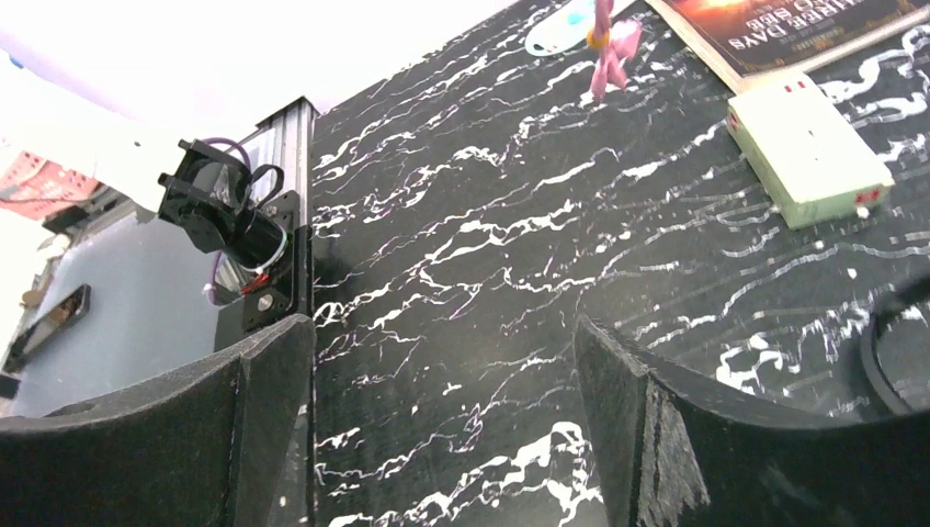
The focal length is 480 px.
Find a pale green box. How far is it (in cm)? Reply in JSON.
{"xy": [806, 148], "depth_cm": 32.0}
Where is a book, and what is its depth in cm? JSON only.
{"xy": [790, 27], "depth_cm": 41.2}
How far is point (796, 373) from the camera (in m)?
0.282
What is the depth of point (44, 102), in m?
0.399
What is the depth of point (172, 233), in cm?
72.3
